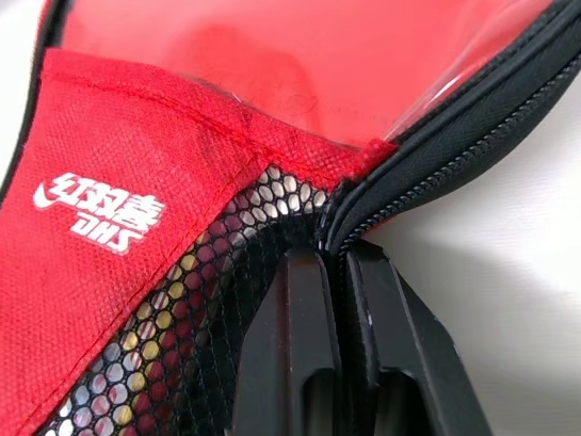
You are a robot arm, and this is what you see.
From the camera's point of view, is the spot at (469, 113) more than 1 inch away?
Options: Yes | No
Yes

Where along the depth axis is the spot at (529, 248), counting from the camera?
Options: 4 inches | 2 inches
4 inches

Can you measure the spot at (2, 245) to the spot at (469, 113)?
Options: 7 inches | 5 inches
5 inches

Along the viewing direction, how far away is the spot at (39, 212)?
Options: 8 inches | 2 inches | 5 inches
5 inches

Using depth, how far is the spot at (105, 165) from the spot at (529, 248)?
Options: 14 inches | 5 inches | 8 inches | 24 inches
5 inches

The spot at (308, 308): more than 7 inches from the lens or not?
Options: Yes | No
No

